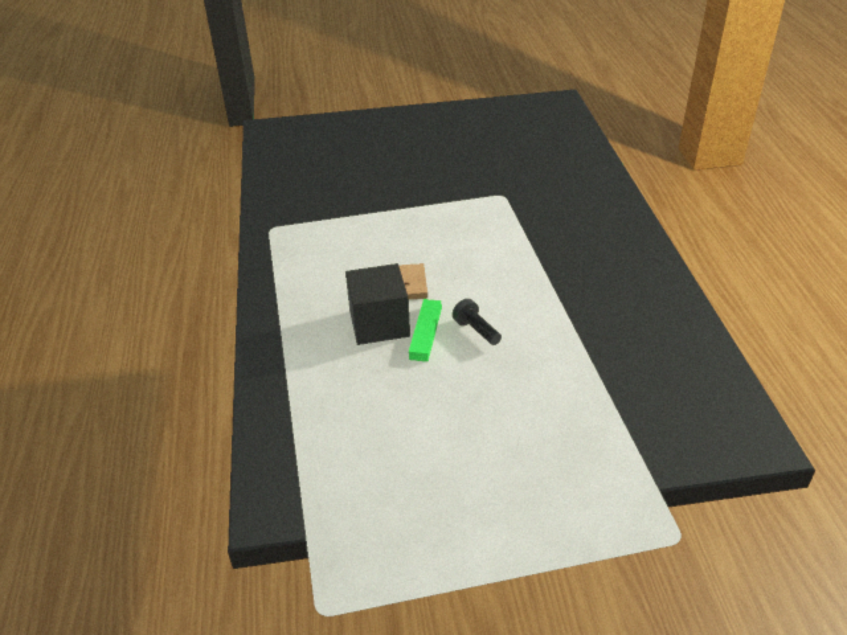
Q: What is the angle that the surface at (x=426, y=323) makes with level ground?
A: Around 1 degree
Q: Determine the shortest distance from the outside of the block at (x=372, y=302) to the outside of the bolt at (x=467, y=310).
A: Around 4.8 cm
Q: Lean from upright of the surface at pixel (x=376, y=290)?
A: Around 90 degrees
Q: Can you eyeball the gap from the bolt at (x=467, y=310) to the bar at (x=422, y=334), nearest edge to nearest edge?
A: Around 1.6 cm
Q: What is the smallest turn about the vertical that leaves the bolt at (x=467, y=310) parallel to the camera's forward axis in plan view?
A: Around 33 degrees
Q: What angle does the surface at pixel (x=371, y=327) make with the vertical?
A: Around 0 degrees
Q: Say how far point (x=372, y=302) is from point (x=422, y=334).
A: Around 6.8 cm
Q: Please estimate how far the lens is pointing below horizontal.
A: Around 41 degrees
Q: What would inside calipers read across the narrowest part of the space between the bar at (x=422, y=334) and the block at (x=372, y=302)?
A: Around 0.5 cm
